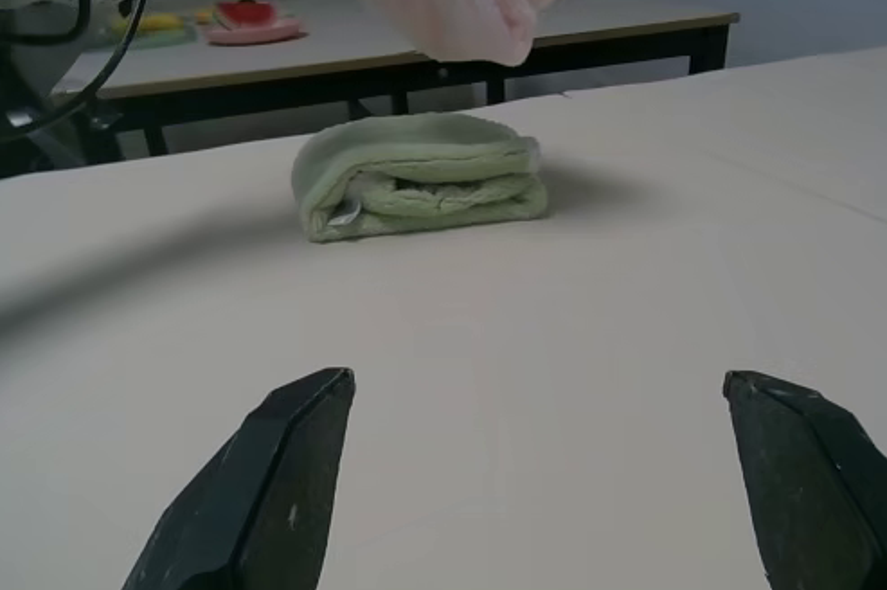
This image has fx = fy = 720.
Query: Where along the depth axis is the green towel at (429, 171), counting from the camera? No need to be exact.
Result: 0.48 m
